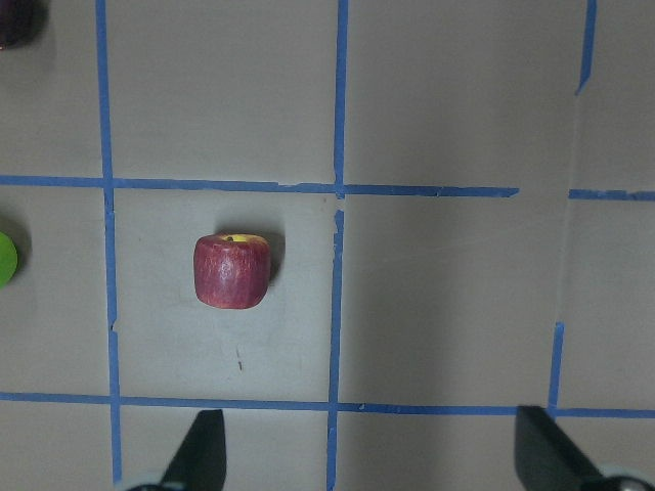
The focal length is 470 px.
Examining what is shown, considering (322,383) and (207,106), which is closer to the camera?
(207,106)

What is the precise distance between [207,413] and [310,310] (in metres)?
0.369

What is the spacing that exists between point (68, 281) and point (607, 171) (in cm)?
57.7

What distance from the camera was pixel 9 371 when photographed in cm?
52.0

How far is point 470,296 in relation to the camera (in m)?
0.506

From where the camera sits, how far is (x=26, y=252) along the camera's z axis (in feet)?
1.647

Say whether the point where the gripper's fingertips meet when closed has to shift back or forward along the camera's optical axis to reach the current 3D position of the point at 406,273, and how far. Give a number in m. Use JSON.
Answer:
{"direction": "forward", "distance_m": 0.343}

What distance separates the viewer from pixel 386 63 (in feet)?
1.554

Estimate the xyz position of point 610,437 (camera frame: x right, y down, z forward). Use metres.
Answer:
(0.313, 0.212, 0.528)

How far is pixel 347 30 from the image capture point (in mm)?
469

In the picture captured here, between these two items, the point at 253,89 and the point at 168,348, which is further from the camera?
the point at 168,348

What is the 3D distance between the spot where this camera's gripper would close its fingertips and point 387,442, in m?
0.406

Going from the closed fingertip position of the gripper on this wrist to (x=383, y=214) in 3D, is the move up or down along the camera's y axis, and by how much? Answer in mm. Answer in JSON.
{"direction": "up", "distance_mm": 92}

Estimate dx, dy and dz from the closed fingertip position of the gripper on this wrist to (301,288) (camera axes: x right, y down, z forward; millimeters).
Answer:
(-43, -13, 347)

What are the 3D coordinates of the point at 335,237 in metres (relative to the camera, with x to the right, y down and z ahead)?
(0.005, -0.010, 0.499)

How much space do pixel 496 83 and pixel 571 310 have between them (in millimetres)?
252

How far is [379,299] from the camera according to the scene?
0.508m

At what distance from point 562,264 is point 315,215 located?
0.265 m

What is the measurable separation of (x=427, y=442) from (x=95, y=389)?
0.372m

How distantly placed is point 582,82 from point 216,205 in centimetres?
39.2

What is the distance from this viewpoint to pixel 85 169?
49.0 cm

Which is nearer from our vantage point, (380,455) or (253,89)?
(253,89)

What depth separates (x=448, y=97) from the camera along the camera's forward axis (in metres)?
0.478

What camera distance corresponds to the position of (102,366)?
0.520 meters

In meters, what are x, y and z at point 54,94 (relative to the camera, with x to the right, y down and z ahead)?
(-0.279, -0.155, 0.479)
